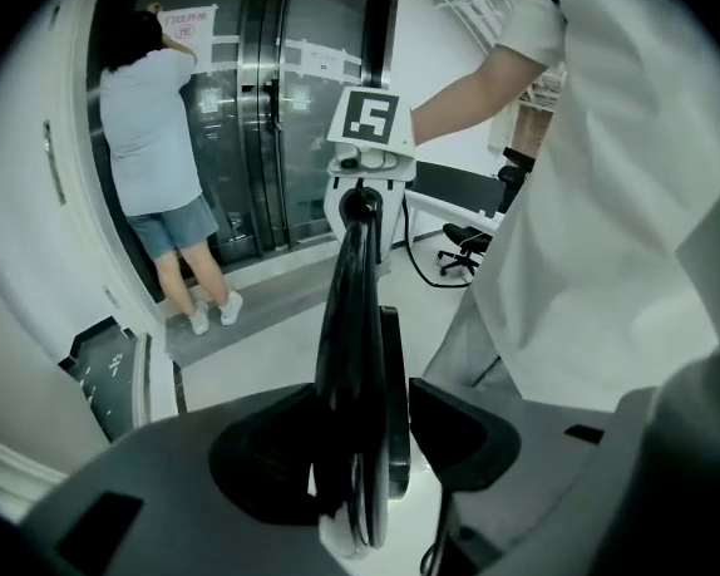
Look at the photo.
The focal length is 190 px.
is the spot @ (465, 239) closer than 0.85 m to the camera
Yes or no?
=> no
What's the as-the-crow-flies distance from the spot @ (465, 239) to the point at (309, 210)? In m, please. Just the number.
=> 1.41
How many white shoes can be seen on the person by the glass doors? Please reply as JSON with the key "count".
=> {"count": 2}
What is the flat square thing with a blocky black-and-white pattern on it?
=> A printed marker tag
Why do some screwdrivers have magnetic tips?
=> A magnetic tip holds a steel screw in place so it doesn't fall off while you line it up.
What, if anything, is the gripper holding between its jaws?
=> A long, glossy black object
